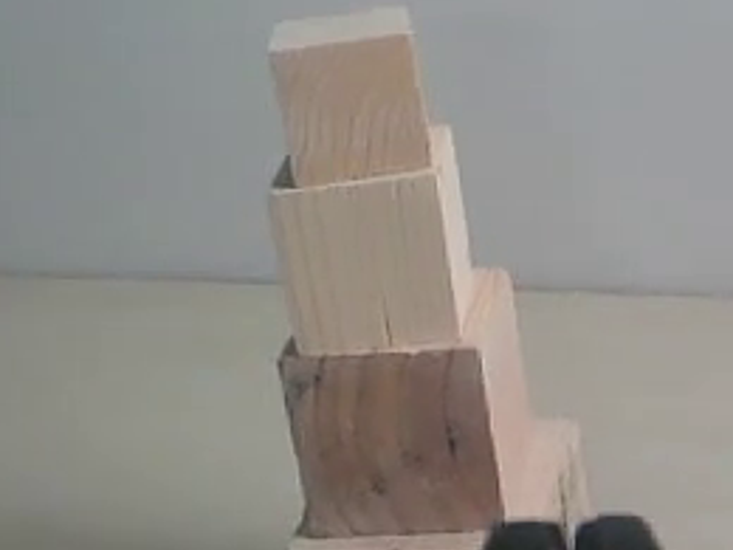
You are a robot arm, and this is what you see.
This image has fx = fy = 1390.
Operator: How far away from the viewer does the spot at column 94, row 379 sit?
(A) 39.6 cm (B) 75.5 cm
Robot: (B) 75.5 cm
Operator: Give the 3D distance separating the spot at column 94, row 379 and the spot at column 528, row 353.
(A) 34.8 cm (B) 23.0 cm
Robot: (B) 23.0 cm
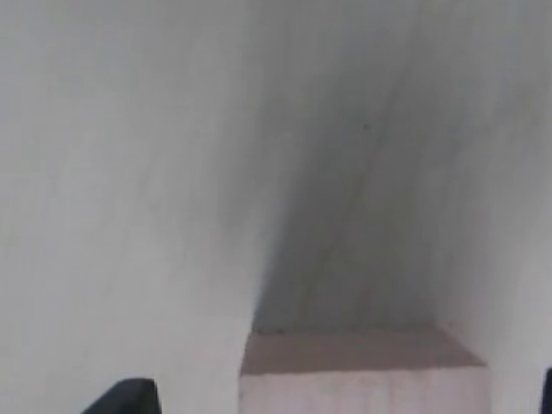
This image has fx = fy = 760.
Operator: How far away from the viewer does the spot at column 96, row 249 sit?
(A) 15.3 cm (B) 50.7 cm (C) 8.4 cm (D) 27.9 cm
Robot: (A) 15.3 cm
Operator: Give the 3D distance separating the spot at column 96, row 249 and the spot at column 252, row 397.
(A) 5.4 cm (B) 10.5 cm
Robot: (A) 5.4 cm
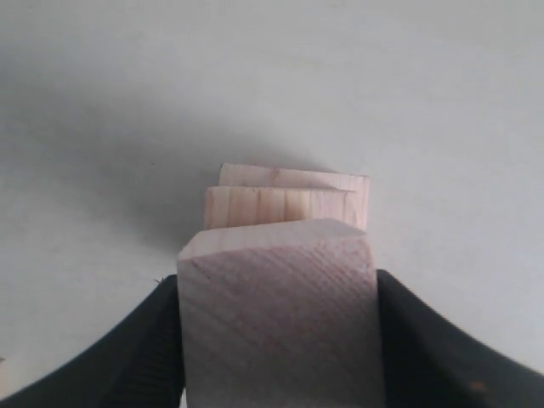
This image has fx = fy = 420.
Operator: How far away from the viewer does the spot at column 490, row 109 sit?
(A) 44.2 cm (B) 28.8 cm
Robot: (B) 28.8 cm
Operator: Give the 3D distance separating the spot at column 248, row 357 and the spot at column 426, row 32.
(A) 15.0 cm (B) 8.2 cm (C) 27.6 cm
Robot: (C) 27.6 cm
